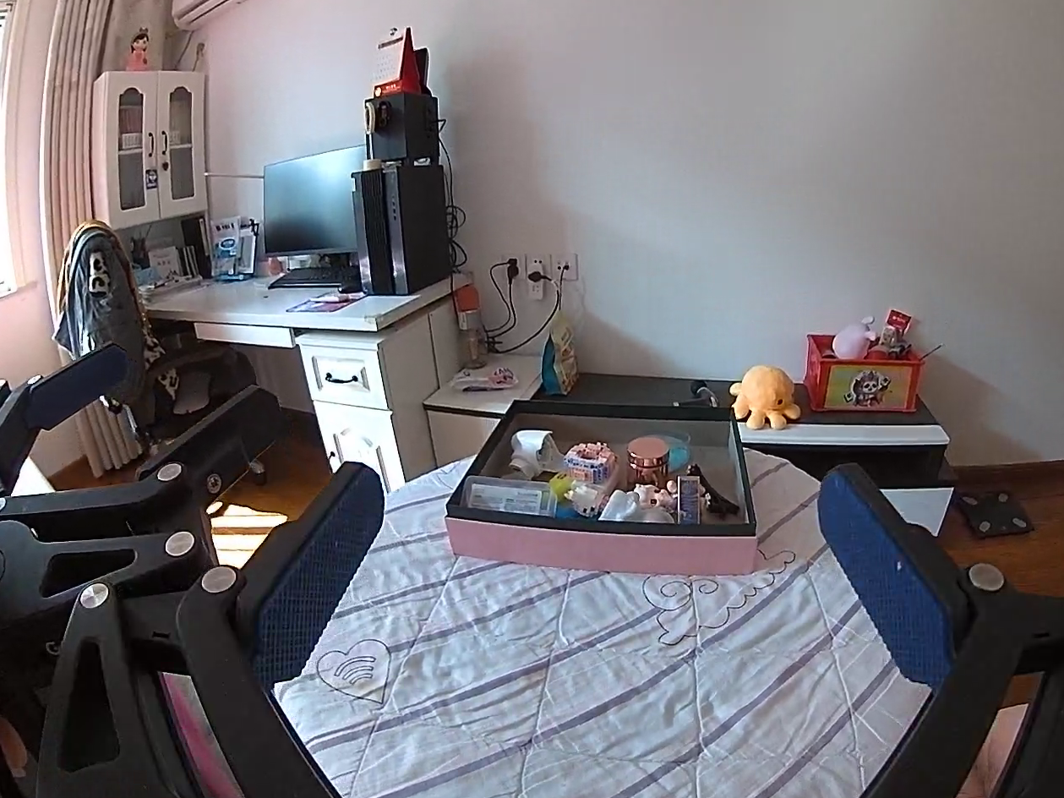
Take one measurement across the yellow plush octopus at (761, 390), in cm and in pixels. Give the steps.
True span ≈ 17.2 cm
Edge pixels: (755, 366), (771, 429)
Span in pixels = √((771 - 755)² + (429 - 366)²) = 65 px
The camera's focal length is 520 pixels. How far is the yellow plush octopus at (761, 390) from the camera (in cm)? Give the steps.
Distance from the camera = focal length · true span / span in pixels = 520 · 17.2 / 65 = 137.6 cm
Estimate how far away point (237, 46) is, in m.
1.724
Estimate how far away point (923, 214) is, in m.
1.356
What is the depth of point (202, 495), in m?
0.091
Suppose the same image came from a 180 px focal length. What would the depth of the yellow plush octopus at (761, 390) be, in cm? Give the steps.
Distance from the camera = focal length · true span / span in pixels = 180 · 17.2 / 65 = 47.6 cm
